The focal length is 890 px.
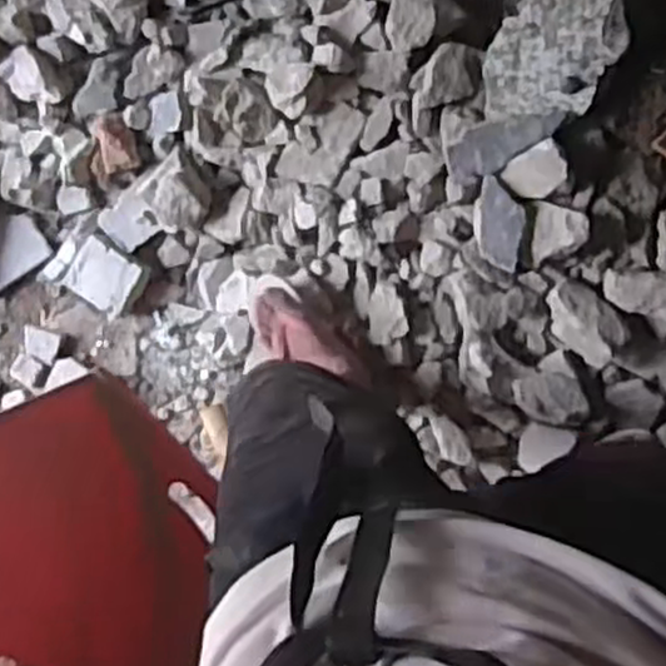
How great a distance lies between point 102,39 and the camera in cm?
135.6

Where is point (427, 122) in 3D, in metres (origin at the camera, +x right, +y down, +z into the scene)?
(0.144, -0.331, 1.385)

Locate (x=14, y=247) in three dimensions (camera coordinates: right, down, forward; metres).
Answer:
(-0.542, -0.145, 1.456)

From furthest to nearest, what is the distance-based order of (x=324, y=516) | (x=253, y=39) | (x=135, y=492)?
(x=253, y=39), (x=135, y=492), (x=324, y=516)

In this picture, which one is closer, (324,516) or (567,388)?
(324,516)

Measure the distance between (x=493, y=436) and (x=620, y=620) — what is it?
97.0cm

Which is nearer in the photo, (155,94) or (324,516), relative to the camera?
(324,516)

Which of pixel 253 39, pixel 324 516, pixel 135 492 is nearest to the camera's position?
pixel 324 516

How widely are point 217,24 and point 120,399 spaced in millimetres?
679

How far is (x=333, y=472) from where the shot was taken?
58.7 cm

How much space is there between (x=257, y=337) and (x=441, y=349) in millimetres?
284

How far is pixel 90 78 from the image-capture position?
4.531 ft

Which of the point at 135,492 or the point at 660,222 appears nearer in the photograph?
the point at 135,492

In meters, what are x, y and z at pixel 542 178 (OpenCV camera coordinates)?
(0.305, -0.234, 1.354)

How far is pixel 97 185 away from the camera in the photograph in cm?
142.4

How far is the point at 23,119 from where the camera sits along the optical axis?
1398mm

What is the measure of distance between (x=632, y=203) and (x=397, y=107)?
1.246ft

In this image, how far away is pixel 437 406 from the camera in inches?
55.96

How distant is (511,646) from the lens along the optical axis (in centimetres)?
45.7

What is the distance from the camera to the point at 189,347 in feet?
4.864

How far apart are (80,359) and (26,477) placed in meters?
0.578

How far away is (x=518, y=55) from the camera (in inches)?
52.57

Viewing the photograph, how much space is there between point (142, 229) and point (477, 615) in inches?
42.08
